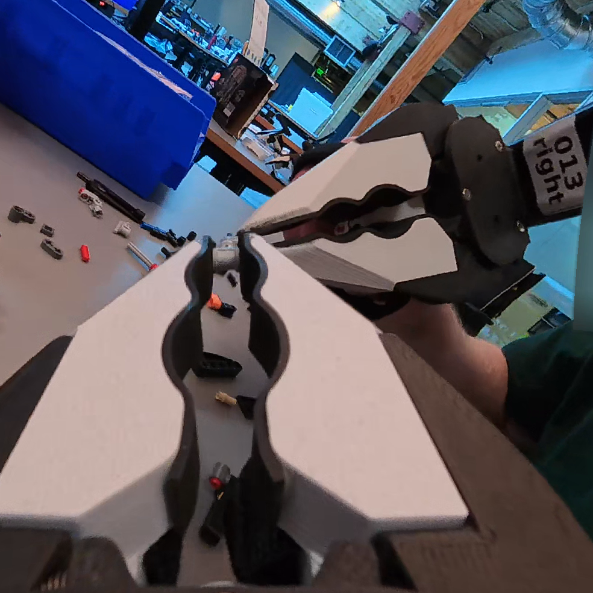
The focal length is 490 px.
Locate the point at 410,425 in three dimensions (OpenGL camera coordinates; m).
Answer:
(0.017, -0.020, -0.079)

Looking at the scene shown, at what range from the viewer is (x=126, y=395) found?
7.8 cm

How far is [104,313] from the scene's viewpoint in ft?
0.32

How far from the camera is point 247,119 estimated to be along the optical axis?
6.107 feet

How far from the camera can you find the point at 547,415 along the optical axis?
0.39 m

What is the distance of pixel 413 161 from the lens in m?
0.22

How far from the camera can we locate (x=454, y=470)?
0.07 metres

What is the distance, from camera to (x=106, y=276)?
305 mm

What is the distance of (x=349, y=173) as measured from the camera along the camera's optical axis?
0.633 feet

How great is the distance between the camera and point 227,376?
0.31 metres

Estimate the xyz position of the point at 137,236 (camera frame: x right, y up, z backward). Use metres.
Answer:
(-0.135, 0.050, -0.389)
